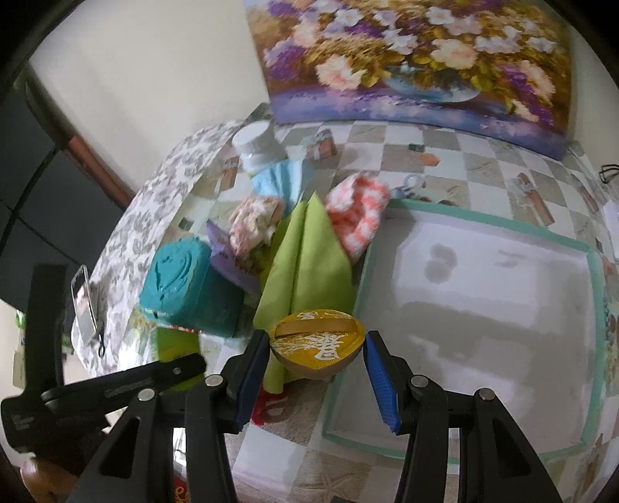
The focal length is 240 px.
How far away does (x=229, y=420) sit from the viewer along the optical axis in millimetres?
62

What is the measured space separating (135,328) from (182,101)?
64.5 centimetres

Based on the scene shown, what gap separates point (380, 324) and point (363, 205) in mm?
111

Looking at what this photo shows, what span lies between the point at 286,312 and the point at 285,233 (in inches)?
3.01

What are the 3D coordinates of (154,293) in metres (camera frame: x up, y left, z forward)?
(-0.019, 0.144, 0.182)

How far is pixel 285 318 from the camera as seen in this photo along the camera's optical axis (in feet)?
0.427

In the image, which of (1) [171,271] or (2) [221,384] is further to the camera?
(1) [171,271]

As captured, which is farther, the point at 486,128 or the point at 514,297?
the point at 486,128

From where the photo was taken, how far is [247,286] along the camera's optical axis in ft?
0.660

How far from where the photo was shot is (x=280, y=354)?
0.362 feet

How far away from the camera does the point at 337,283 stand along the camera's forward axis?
0.198 metres

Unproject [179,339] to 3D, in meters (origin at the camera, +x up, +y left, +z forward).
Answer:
(-0.055, 0.109, 0.167)

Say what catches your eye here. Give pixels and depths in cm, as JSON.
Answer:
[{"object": "yellow pouch", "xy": [317, 343], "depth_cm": 11.7}]

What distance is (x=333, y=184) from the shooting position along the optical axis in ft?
0.992

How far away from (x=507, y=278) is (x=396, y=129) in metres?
0.293

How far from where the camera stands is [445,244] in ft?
0.724

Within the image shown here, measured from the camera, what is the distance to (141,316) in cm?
27.5

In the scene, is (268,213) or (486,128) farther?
(486,128)
